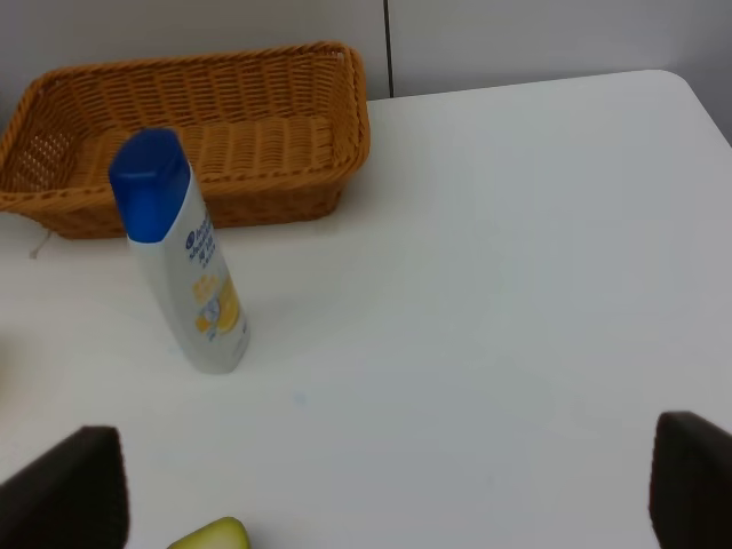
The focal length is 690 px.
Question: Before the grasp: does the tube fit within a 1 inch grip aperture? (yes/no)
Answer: No.

